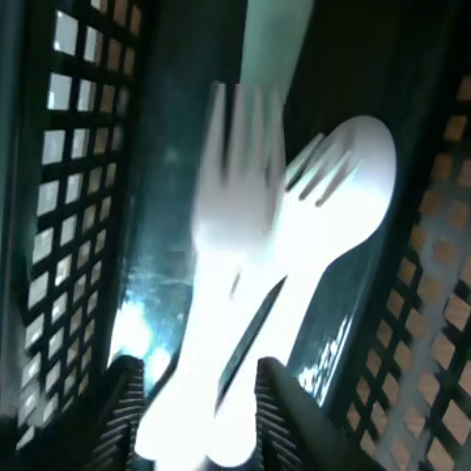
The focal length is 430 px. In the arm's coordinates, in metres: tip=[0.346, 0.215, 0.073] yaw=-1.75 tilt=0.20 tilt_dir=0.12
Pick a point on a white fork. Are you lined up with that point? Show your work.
White fork: at (232, 156)
Going straight down, the gripper lands at: (208, 282)
Offset right in the image ≈ 0.009 m
Offset up in the image ≈ 0.047 m
Image right, in the arm's axes = (cos(yaw), sin(yaw)) = (cos(-1.75), sin(-1.75)) = (-0.178, -0.984)
Image up, in the arm's axes = (-sin(yaw), cos(yaw)) = (0.984, -0.178)
Move = offset right * image right + offset up * image up = 0.009 * (-0.178, -0.984) + 0.047 * (0.984, -0.178) = (0.045, -0.017) m
Goal = tip + move = (0.346, 0.215) + (0.045, -0.017) = (0.391, 0.198) m
Length of the move = sqrt(0.045^2 + (-0.017)^2) = 0.048 m
Lined up (within 0.02 m)? 0.048 >= 0.02, so no
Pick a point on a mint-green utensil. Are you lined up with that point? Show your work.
Mint-green utensil: at (276, 32)
Going straight down, the gripper lands at: (208, 282)
Offset right in the image ≈ 0.023 m
Offset up in the image ≈ 0.088 m
Image right, in the arm's axes = (cos(yaw), sin(yaw)) = (cos(-1.75), sin(-1.75)) = (-0.178, -0.984)
Image up, in the arm's axes = (-sin(yaw), cos(yaw)) = (0.984, -0.178)
Move = offset right * image right + offset up * image up = 0.023 * (-0.178, -0.984) + 0.088 * (0.984, -0.178) = (0.082, -0.038) m
Goal = tip + move = (0.346, 0.215) + (0.082, -0.038) = (0.428, 0.177) m
Length of the move = sqrt(0.082^2 + (-0.038)^2) = 0.090 m
Lined up (within 0.02 m)? 0.090 >= 0.02, so no
